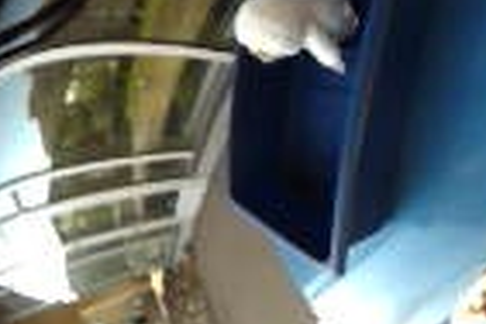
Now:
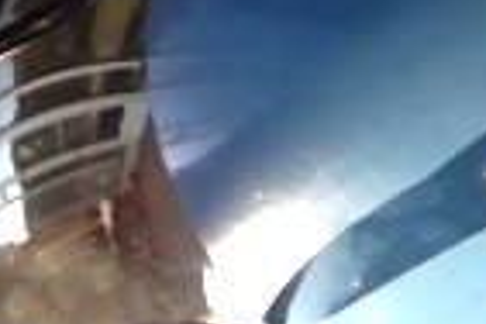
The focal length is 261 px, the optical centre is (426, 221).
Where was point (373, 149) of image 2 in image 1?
[444, 310]
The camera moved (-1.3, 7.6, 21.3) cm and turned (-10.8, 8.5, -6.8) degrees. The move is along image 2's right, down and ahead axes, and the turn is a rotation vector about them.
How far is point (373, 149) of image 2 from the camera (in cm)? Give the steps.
In image 1: (444, 310)
Lens distortion: small
With the camera's turn undone = (444, 310) rotated by (10.8, -8.5, 6.8) degrees = (398, 257)
Parallax in y = 257 - 149 = 108 px
Pixels from centre = 257 - 221 = 36 px
Depth = (focal length * move down - pixels from centre * move ahead) / parallax = (261 * 7.6 - 36 * 21.3) / 108 = (1983.6 - 766.8) / 108 = 1216.8 / 108 = 11.3 cm
